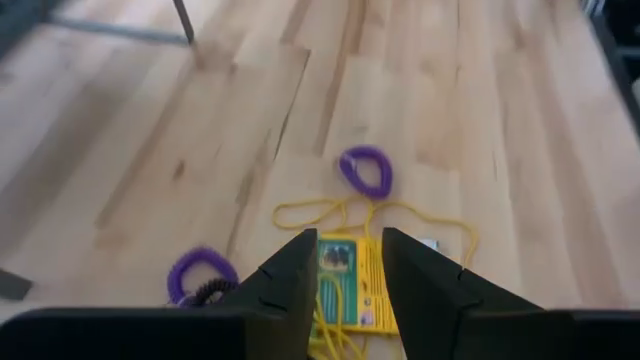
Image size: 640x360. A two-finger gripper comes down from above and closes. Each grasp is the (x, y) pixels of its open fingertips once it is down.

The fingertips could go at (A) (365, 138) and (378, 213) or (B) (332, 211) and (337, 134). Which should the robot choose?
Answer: A

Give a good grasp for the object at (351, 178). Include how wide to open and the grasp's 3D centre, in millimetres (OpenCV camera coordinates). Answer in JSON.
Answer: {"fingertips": [[327, 164], [403, 182]], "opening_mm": 72, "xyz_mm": [39, -9, 301]}

